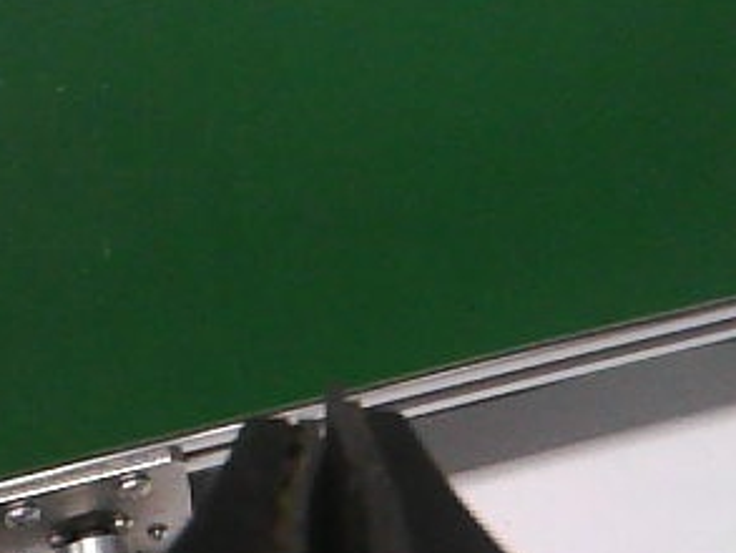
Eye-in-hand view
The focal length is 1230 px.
How far into the scene is the point at (468,1), counting from the camera?
(1) 33.6 centimeters
(2) 15.3 centimeters
1
Determine whether the point at (315,307) is positioned at a distance of less than 40 centimeters from the camera.
(1) No
(2) Yes
2
Find out if the point at (732,388) is farther than 70 centimeters from the camera
(1) No
(2) Yes
1
I need to know which is nearer the camera, the point at (64,385) or the point at (619,13).
(1) the point at (64,385)
(2) the point at (619,13)
1
The point at (506,76) — depth?
(1) 8.8 centimeters
(2) 32.4 centimeters
(3) 16.9 centimeters
2
What's the camera's distance to the point at (41,152)?
(1) 30.8 centimeters
(2) 20.7 centimeters
(3) 14.0 centimeters
(4) 9.4 centimeters
1
